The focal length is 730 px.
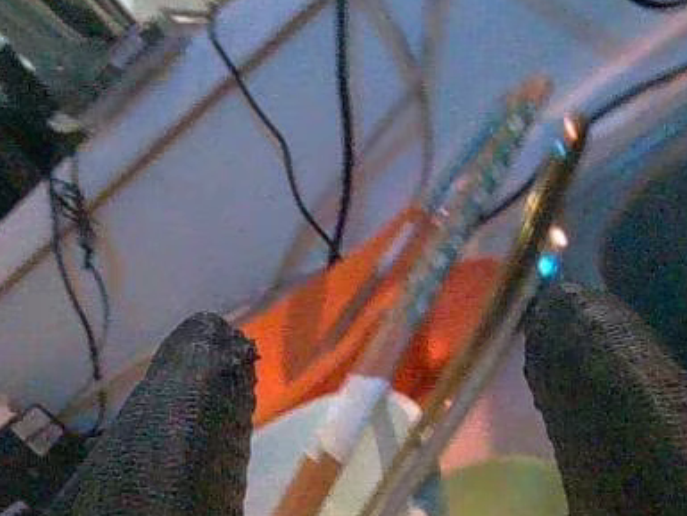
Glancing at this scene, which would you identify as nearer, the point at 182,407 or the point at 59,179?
the point at 182,407

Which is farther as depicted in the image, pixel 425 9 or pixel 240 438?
pixel 425 9

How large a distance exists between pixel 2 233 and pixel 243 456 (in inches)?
21.71

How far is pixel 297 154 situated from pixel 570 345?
1.489 feet

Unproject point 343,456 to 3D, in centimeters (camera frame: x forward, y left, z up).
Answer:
(17.4, 0.0, -4.9)

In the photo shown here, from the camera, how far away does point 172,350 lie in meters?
0.09

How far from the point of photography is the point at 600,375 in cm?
8.0

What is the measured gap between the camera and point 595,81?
492 millimetres

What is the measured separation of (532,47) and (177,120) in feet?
0.84

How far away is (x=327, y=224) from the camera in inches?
20.81

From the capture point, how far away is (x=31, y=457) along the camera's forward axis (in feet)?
1.86

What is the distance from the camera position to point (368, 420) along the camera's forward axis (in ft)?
0.60

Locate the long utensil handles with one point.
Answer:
[507,281]

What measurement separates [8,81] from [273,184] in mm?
247

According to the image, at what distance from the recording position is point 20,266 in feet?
1.94

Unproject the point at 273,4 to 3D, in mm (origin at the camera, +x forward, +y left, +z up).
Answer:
(490, 47, 169)

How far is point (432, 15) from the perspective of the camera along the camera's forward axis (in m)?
0.49

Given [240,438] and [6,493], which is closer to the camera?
[240,438]
